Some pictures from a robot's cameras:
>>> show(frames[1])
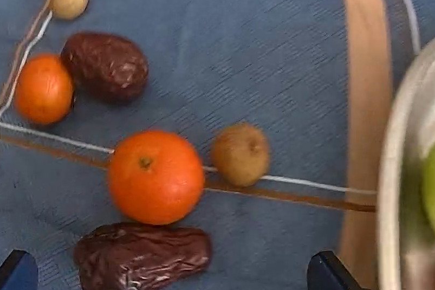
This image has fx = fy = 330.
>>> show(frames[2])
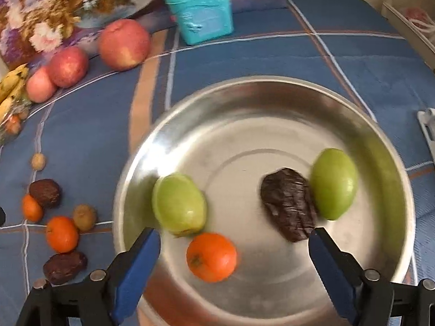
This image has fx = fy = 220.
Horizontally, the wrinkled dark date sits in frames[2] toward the right.
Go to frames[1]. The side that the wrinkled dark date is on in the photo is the left.
